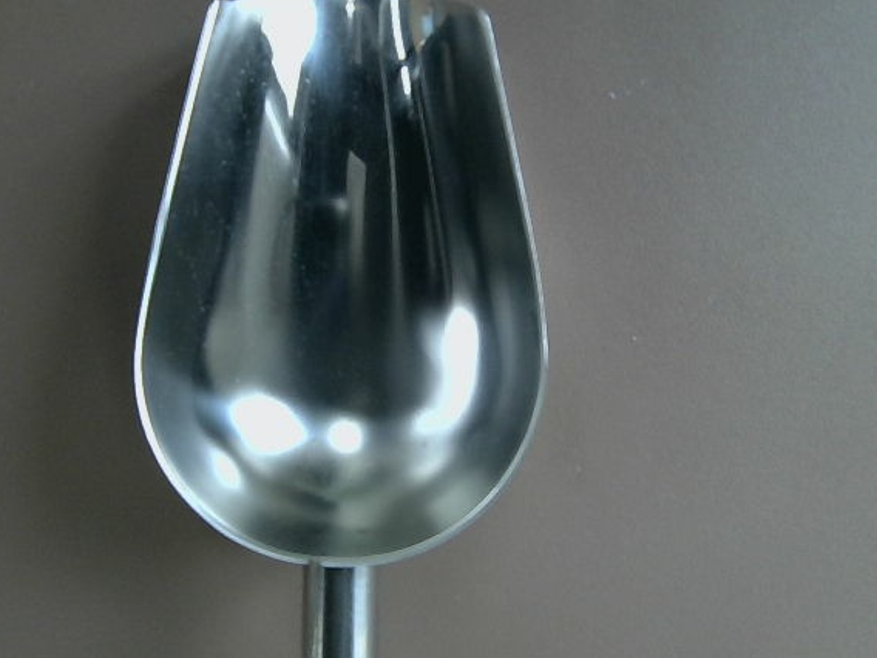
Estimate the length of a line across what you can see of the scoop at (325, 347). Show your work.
Physical size ≈ 10.4 cm
Edge pixels: (137, 342), (546, 353)
Apparent size = √((546 − 137)² + (353 − 342)²) = 409 px
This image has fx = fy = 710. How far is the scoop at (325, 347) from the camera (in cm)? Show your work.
Distance from the camera = focal length × physical size / apparent size = 710 × 10.4 / 409 = 18.1 cm
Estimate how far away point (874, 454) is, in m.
0.21
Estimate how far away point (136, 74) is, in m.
0.20
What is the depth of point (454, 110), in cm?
18.2
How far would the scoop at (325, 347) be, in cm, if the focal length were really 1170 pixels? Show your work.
Distance from the camera = focal length × physical size / apparent size = 1170 × 10.4 / 409 = 29.8 cm
